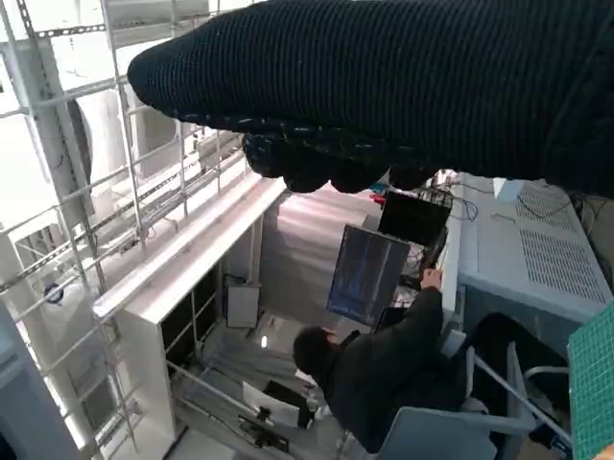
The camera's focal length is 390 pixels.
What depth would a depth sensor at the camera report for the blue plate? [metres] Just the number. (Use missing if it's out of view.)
missing
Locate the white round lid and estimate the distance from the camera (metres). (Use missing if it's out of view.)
missing
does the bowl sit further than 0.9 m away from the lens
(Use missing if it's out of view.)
missing
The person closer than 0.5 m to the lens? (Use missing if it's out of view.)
no
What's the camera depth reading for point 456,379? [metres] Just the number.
1.196
